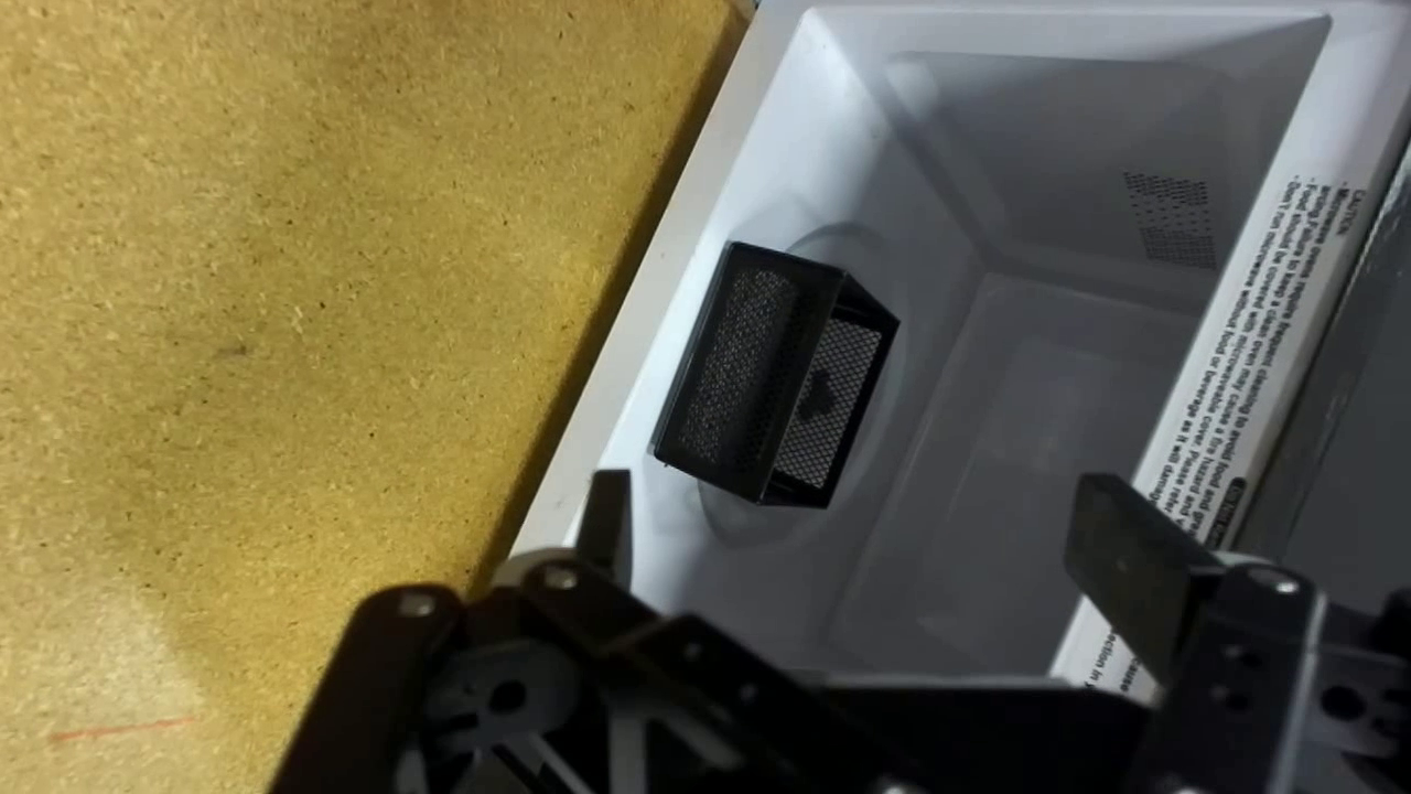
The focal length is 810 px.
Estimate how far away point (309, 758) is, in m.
0.082
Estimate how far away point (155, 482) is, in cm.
28.7
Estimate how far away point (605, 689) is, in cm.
9.7
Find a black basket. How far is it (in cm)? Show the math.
Pixel: (790, 340)
Edge pixels: (732, 492), (820, 265)
Apparent size = √((820 - 732)² + (492 - 265)²) = 243 px
Real size ≈ 11.3 cm
Depth = focal length × real size / apparent size = 810 × 11.3 / 243 = 37.7 cm
